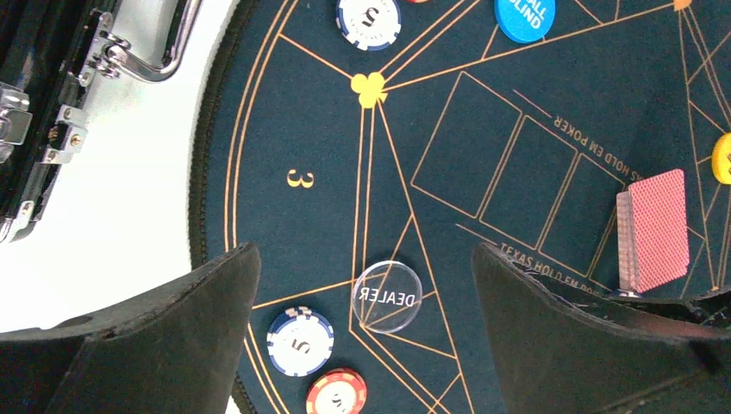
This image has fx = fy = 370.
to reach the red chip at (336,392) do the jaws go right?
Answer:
No
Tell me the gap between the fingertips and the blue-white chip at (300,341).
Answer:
Around 4.5 in, I'd say.
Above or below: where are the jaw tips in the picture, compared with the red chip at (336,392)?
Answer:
In the picture, the jaw tips are above the red chip at (336,392).
